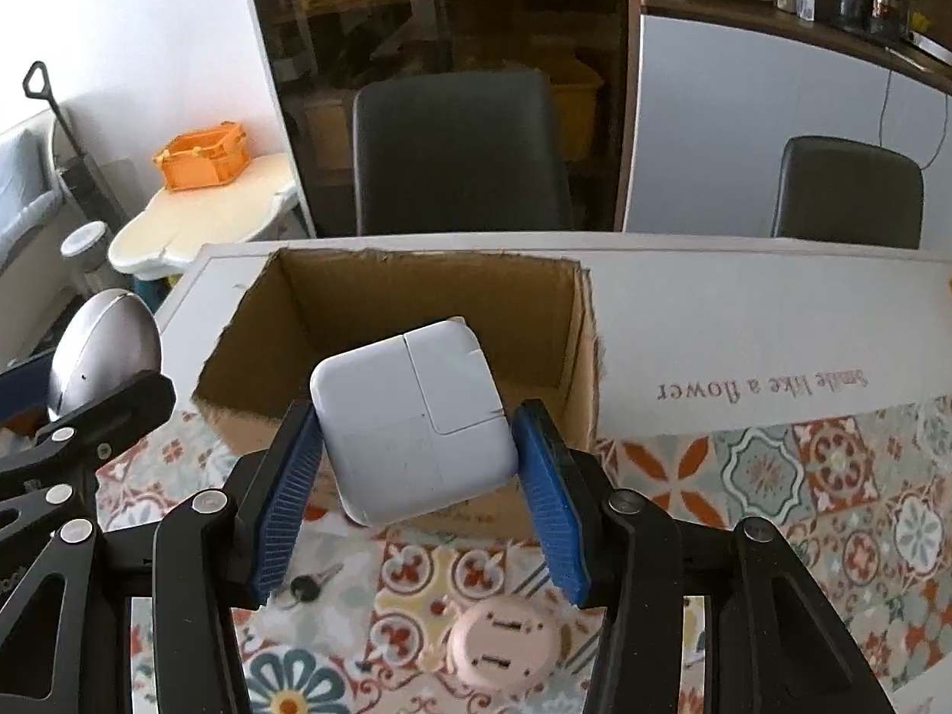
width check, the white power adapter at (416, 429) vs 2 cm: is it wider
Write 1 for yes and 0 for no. 1
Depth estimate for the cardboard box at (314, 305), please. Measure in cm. 38.6 cm
